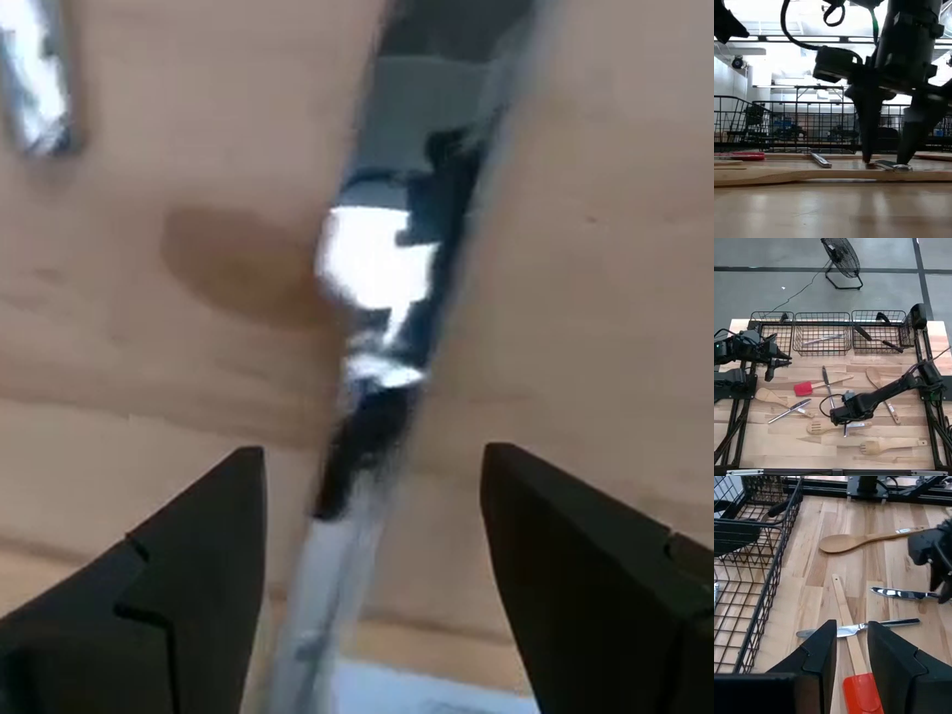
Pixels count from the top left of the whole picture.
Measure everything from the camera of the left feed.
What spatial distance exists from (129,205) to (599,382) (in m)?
0.079

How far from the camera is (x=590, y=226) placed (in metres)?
0.105

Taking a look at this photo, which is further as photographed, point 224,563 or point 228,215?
point 228,215

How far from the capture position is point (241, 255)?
11.3 centimetres

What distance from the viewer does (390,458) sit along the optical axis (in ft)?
0.367

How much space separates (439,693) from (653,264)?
0.081 meters

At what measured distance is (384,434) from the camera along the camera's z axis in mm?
109

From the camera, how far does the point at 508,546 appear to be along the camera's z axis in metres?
0.095

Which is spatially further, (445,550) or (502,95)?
(445,550)

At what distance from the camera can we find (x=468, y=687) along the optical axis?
4.94 inches

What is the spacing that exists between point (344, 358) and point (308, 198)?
26mm

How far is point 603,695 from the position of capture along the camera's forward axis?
7.3 cm

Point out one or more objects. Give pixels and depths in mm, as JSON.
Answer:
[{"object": "knife", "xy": [384, 329], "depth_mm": 104}]

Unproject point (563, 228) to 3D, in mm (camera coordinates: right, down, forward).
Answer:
(30, -19, 105)

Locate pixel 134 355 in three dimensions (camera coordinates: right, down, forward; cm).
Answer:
(-3.9, 0.0, 12.0)

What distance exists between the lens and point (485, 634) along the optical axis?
0.417ft

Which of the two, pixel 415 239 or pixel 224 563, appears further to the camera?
pixel 415 239
